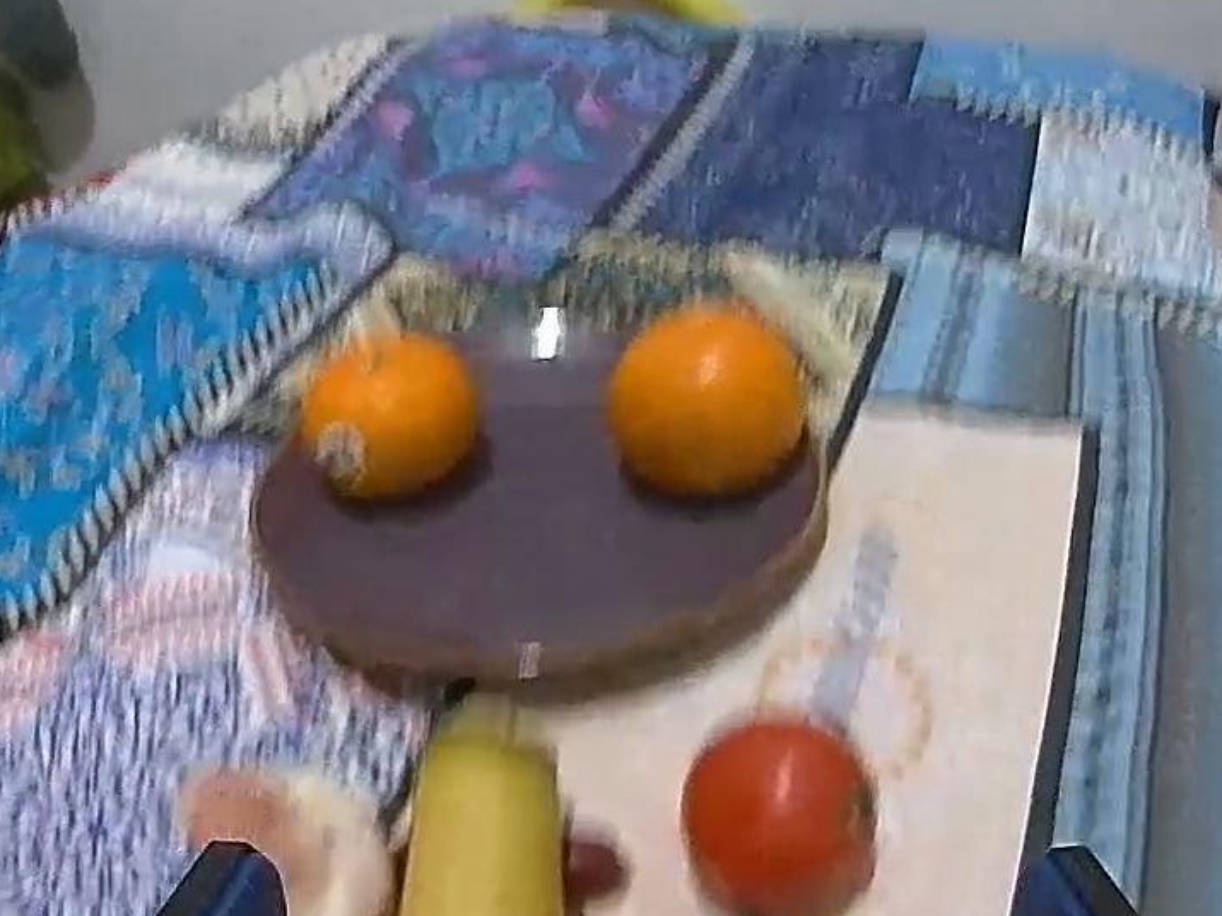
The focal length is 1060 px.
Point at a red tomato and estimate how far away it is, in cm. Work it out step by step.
Position in the image: (775, 821)
Edge pixels: (681, 820), (877, 820)
Size in pixels = 877 - 681 = 196 px
Actual size ≈ 4.7 cm
Distance = focal length × actual size / size in pixels = 1060 × 4.7 / 196 = 25.4 cm
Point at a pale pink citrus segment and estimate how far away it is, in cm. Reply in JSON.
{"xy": [317, 858], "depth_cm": 23.0}
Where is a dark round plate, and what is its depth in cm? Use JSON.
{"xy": [539, 552], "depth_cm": 34.3}
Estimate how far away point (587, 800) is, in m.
0.279
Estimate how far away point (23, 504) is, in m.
0.376
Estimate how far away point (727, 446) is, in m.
0.330
